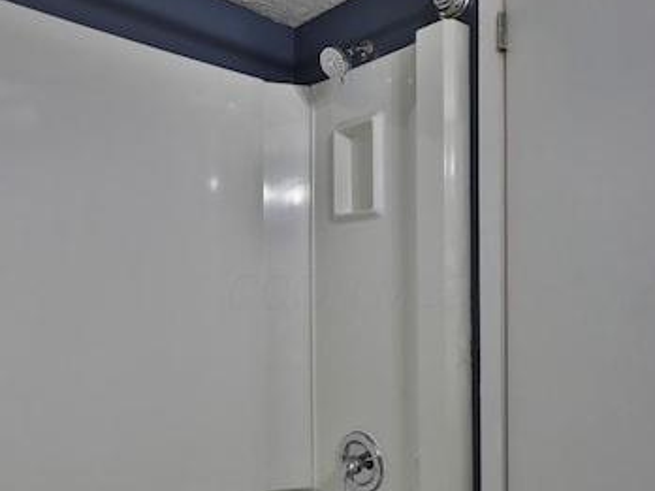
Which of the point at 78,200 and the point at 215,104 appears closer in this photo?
the point at 78,200

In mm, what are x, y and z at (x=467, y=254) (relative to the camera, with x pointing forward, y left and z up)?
(1388, -369, -28)

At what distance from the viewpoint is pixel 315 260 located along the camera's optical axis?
183cm

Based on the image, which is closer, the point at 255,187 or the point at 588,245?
the point at 588,245

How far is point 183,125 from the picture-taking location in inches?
64.6

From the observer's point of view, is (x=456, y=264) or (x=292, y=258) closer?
(x=456, y=264)

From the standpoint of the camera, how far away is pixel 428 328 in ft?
4.55

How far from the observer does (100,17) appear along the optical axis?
1.60 m

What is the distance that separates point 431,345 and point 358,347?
33cm

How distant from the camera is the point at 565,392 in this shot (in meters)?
1.07

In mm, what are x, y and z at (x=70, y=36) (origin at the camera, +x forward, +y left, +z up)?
(1459, 662, 534)

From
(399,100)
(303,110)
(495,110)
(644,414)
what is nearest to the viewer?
(644,414)

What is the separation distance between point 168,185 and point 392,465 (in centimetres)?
105

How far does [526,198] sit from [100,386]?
1.19 meters

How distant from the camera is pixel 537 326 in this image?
1.16 m

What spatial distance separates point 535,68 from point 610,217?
0.41 metres

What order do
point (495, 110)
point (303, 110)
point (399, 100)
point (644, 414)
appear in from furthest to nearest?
1. point (303, 110)
2. point (399, 100)
3. point (495, 110)
4. point (644, 414)

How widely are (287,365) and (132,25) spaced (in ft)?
3.75

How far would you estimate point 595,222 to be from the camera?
1021 millimetres

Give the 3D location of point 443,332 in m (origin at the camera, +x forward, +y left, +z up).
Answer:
(1.35, -0.30, -0.23)

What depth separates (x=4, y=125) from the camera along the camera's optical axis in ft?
4.41

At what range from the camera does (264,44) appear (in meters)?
1.98

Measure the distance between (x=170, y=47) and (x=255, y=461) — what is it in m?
1.34
